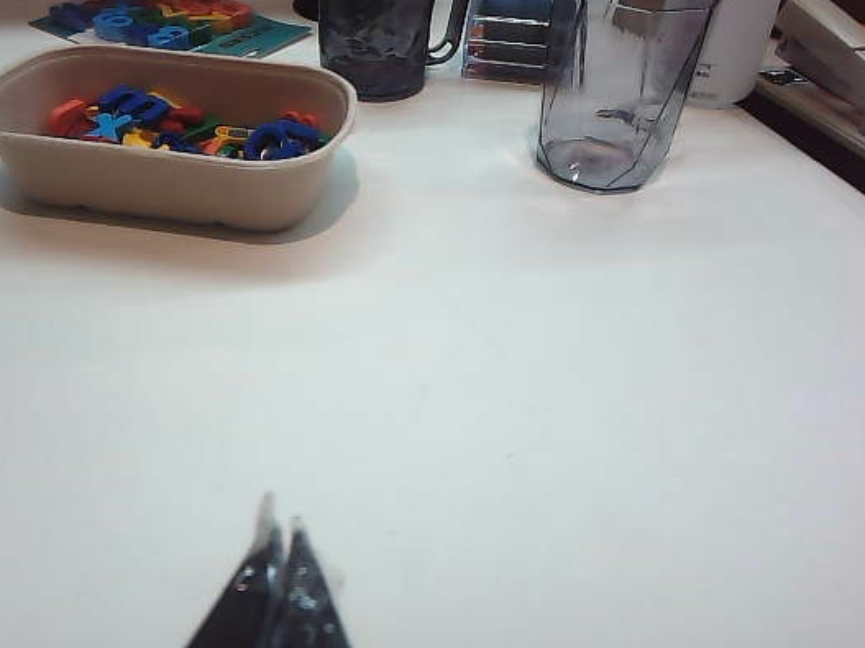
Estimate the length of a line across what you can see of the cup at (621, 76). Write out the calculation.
Real size ~ 7.1 cm
Opposite edges: (549, 51), (684, 98)
Size in the image = sqrt((684 - 549)**2 + (98 - 51)**2) = 143 px
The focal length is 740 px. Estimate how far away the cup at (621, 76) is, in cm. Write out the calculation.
Distance from the camera = focal length * real size / size in the image = 740 * 7.1 / 143 = 36.7 cm
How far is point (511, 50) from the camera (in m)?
0.51
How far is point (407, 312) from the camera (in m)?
0.32
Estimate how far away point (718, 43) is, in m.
0.47
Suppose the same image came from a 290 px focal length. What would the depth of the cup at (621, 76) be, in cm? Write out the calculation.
Distance from the camera = focal length * real size / size in the image = 290 * 7.1 / 143 = 14.4 cm
